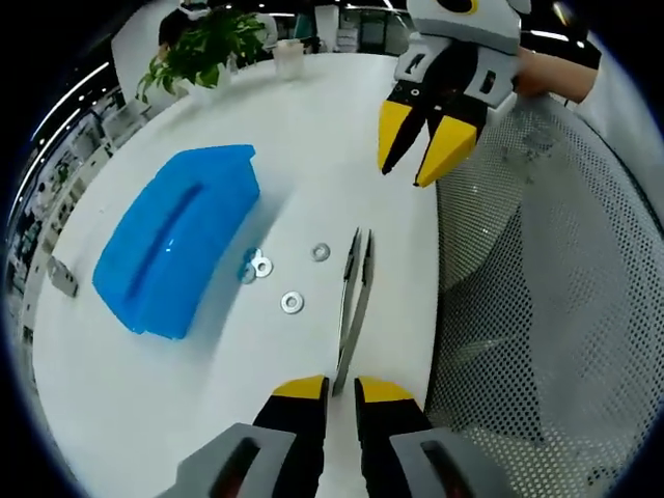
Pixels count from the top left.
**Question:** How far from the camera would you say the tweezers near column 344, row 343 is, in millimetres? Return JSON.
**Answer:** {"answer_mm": 131}

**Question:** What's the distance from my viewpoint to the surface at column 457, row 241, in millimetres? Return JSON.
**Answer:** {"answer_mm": 182}

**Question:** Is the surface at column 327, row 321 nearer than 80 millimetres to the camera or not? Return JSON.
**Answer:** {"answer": false}

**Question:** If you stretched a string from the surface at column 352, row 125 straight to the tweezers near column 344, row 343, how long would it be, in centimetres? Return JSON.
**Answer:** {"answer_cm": 28.6}

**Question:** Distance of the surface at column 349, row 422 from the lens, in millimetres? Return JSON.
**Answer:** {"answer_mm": 108}

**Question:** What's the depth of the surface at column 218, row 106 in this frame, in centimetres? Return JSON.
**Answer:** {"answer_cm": 37.3}

